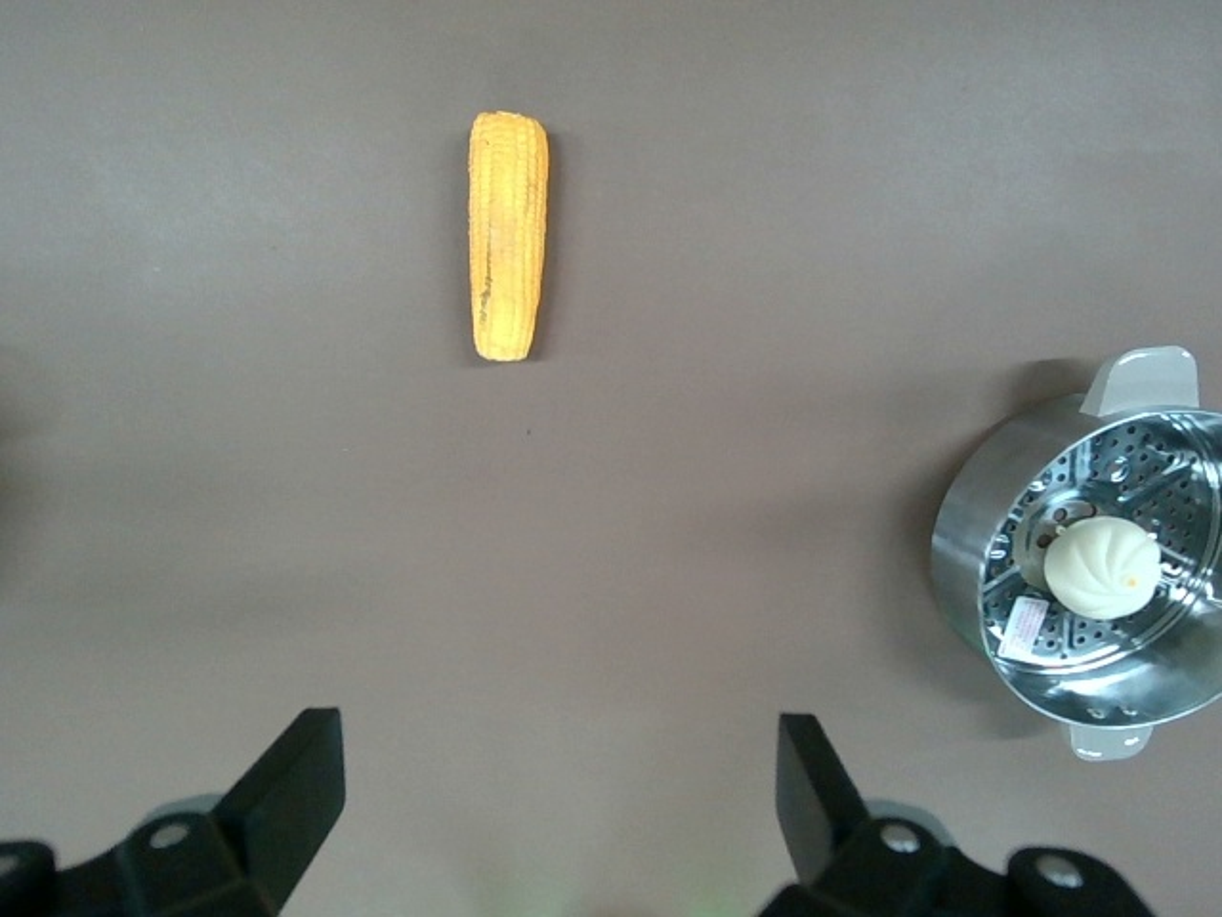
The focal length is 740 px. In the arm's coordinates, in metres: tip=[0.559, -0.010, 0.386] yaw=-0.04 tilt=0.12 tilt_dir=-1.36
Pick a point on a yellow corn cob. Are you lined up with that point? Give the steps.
Yellow corn cob: pixel (506, 161)
Going straight down, the gripper lands at: (580, 422)
Error right in the image ≈ -0.041 m
Error up in the image ≈ 0.172 m
Image right, in the arm's axes = (cos(yaw), sin(yaw)) = (cos(-0.04), sin(-0.04)) = (0.999, -0.040)
Image up, in the arm's axes = (-sin(yaw), cos(yaw)) = (0.040, 0.999)
Move = error right × image right + error up × image up = -0.041 × (0.999, -0.040) + 0.172 × (0.040, 0.999) = (-0.034, 0.173) m
Target = tip + move = (0.559, -0.010) + (-0.034, 0.173) = (0.525, 0.163) m
Distance to move = √((-0.034)² + 0.173²) = 0.176 m
Lined up (within 0.02 m)? 0.176 ≥ 0.02, so no
